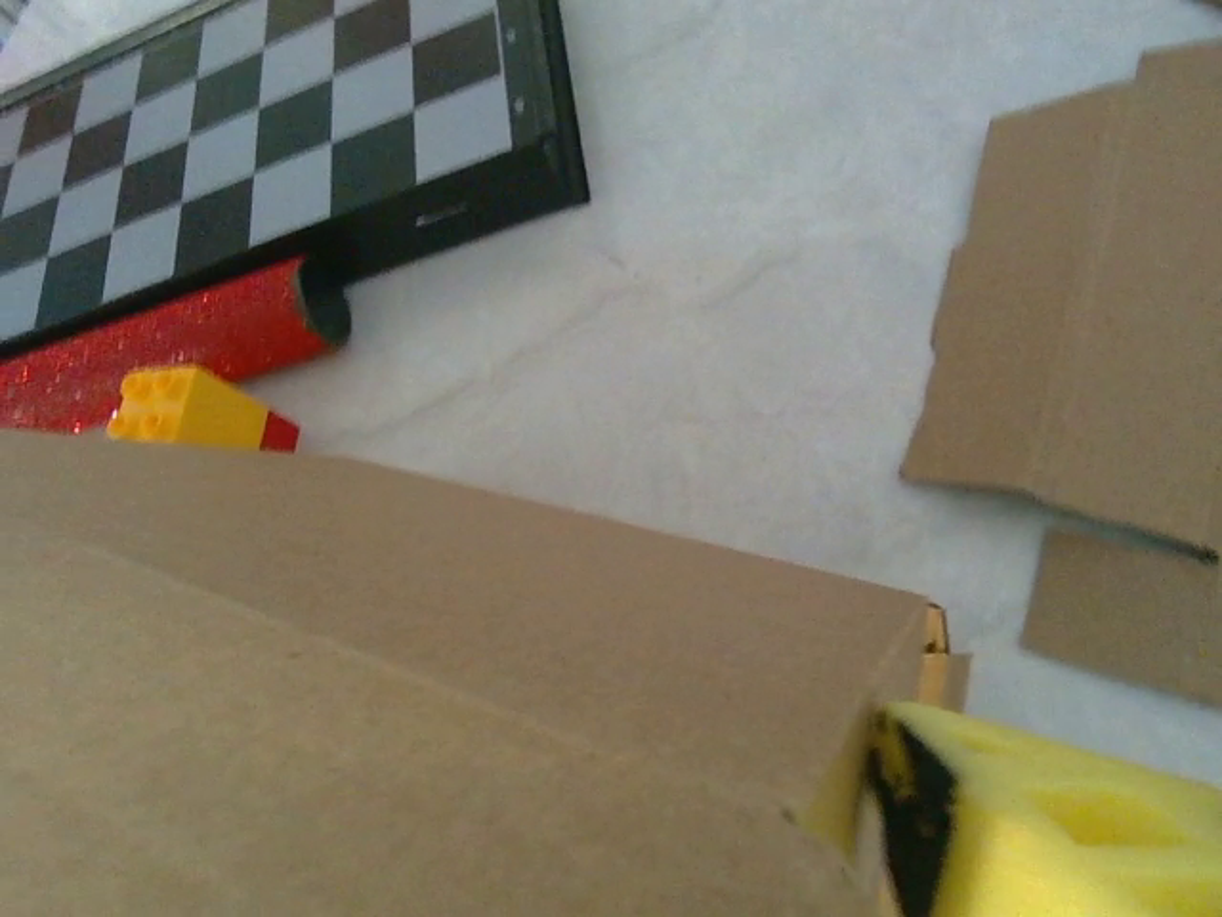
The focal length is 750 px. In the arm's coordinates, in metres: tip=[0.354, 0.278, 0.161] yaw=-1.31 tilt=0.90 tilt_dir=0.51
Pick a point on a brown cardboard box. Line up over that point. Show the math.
Brown cardboard box: at (1075, 392)
Going straight down, the gripper lands at: (614, 744)
Gap right in the image ≈ 0.099 m
Gap up in the image ≈ 0.095 m
Image right, in the arm's axes = (cos(yaw), sin(yaw)) = (cos(-1.31), sin(-1.31)) = (0.258, -0.966)
Image up, in the arm's axes = (-sin(yaw), cos(yaw)) = (0.966, 0.258)
Move = gap right * image right + gap up * image up = 0.099 * (0.258, -0.966) + 0.095 * (0.966, 0.258) = (0.117, -0.071) m
Target = tip + move = (0.354, 0.278) + (0.117, -0.071) = (0.471, 0.207) m
Length of the move = sqrt(0.117^2 + (-0.071)^2) = 0.137 m
Lined up before the move (within 0.02 m)? 0.137 >= 0.02, so no
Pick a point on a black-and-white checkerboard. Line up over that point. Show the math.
Black-and-white checkerboard: at (273, 115)
Going straight down, the gripper lands at: (614, 744)
Gap right in the image ≈ -0.187 m
Gap up in the image ≈ 0.272 m
Image right, in the arm's axes = (cos(yaw), sin(yaw)) = (cos(-1.31), sin(-1.31)) = (0.258, -0.966)
Image up, in the arm's axes = (-sin(yaw), cos(yaw)) = (0.966, 0.258)
Move = gap right * image right + gap up * image up = -0.187 * (0.258, -0.966) + 0.272 * (0.966, 0.258) = (0.215, 0.251) m
Target = tip + move = (0.354, 0.278) + (0.215, 0.251) = (0.569, 0.529) m
Length of the move = sqrt(0.215^2 + 0.251^2) = 0.330 m
Lined up before the move (within 0.02 m)? 0.330 >= 0.02, so no
